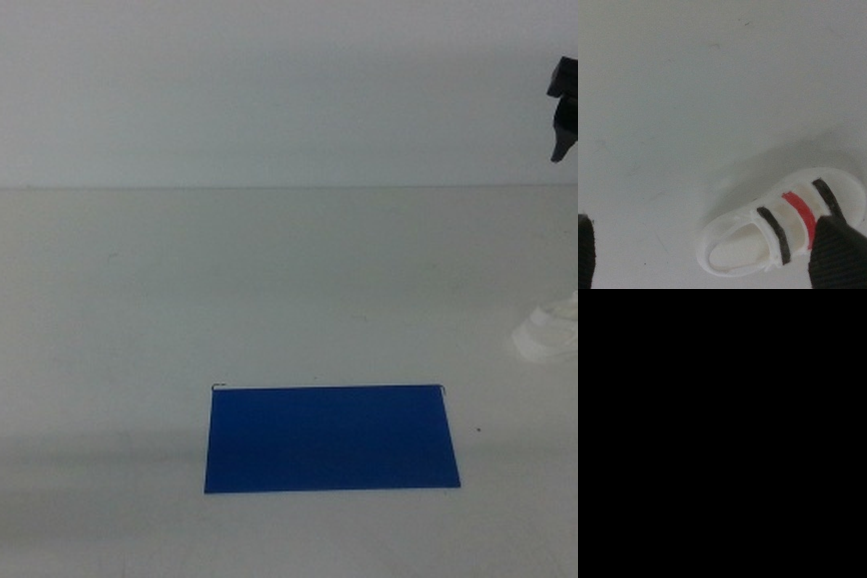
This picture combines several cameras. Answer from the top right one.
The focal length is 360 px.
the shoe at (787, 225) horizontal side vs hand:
right
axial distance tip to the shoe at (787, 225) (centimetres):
11.8
